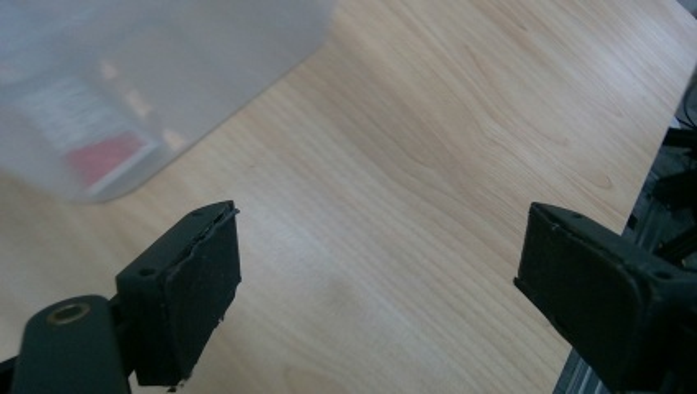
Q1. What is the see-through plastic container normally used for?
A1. Storing or holding things.

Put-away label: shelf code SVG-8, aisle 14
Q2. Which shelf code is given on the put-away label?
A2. The shelf code is SVG-8.

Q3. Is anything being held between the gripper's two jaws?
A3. No, nothing is held.

Q4. Say how far the point at (503, 274) is from the point at (28, 291). Use metres. A rough figure will do. Leave out the unit.
A4. 0.22

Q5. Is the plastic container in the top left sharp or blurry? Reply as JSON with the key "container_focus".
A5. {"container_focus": "blurry"}

